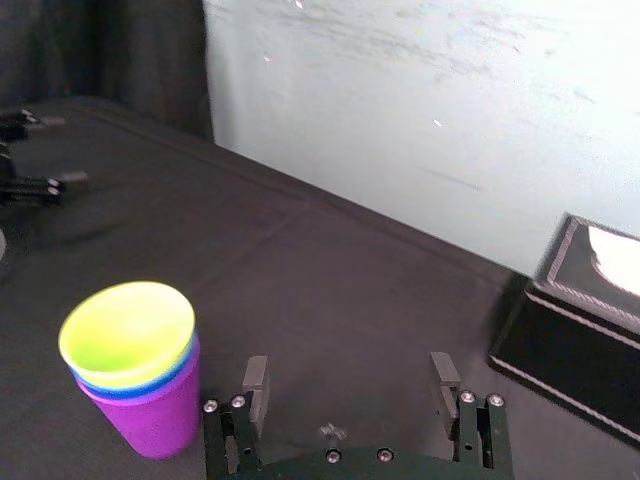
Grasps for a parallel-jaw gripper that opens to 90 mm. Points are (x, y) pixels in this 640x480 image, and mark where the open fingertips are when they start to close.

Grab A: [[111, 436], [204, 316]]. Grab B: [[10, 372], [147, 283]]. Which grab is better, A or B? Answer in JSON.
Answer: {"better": "A", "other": "slips"}

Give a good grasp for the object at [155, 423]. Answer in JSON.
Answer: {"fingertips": [[53, 393], [213, 331]]}

